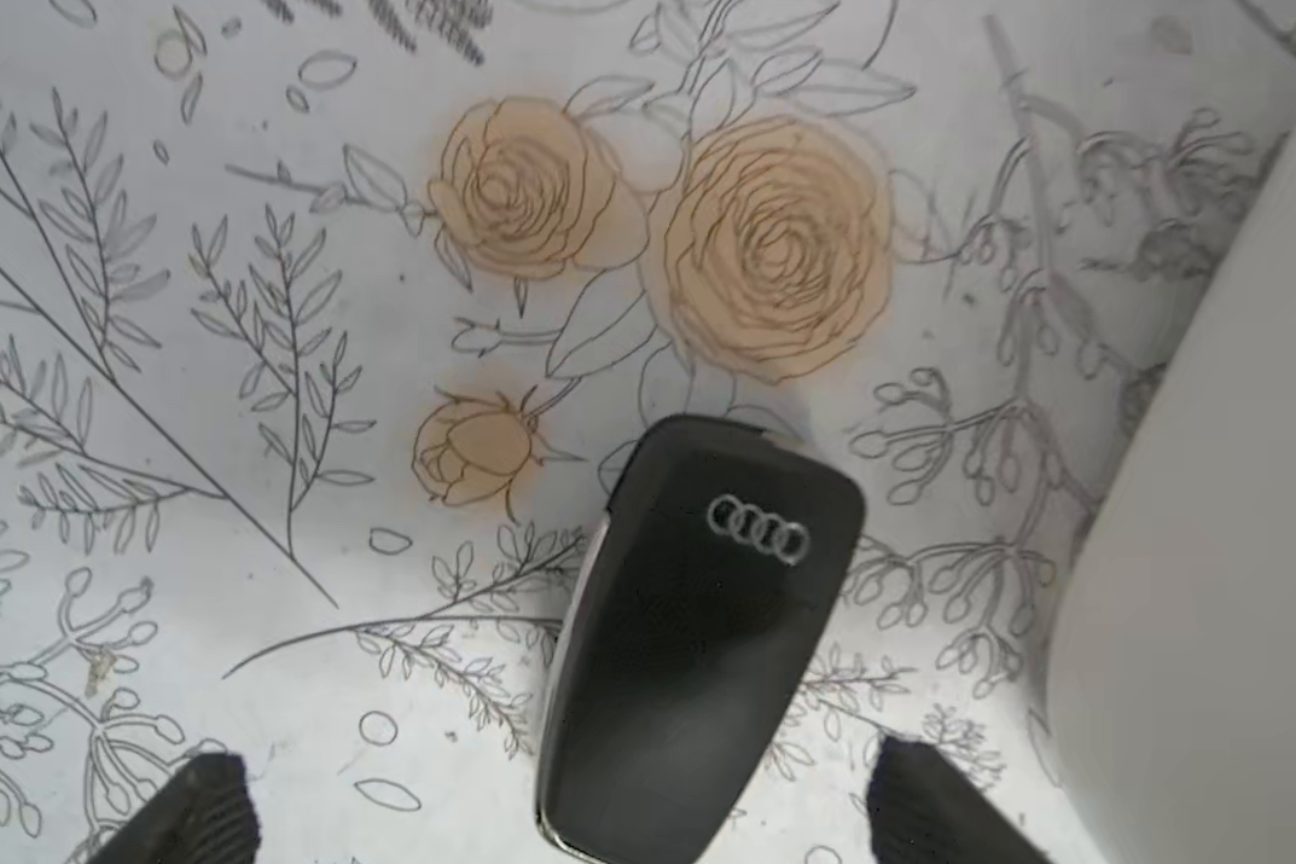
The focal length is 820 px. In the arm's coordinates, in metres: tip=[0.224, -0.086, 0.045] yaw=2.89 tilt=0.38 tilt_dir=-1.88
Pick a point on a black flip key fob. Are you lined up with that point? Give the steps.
Black flip key fob: at (715, 568)
Where the gripper would land: (544, 669)
Error right in the image ≈ 0.024 m
Error up in the image ≈ 0.016 m
Image right, in the arm's axes = (cos(yaw), sin(yaw)) = (cos(2.89), sin(2.89)) = (-0.969, 0.249)
Image up, in the arm's axes = (-sin(yaw), cos(yaw)) = (-0.249, -0.969)
Move = error right × image right + error up × image up = 0.024 × (-0.969, 0.249) + 0.016 × (-0.249, -0.969) = (-0.027, -0.010) m
Goal = tip + move = (0.224, -0.086) + (-0.027, -0.010) = (0.197, -0.096) m
Length of the move = √((-0.027)² + (-0.010)²) = 0.029 m
Lined up (within 0.02 m)? 0.029 ≥ 0.02, so no
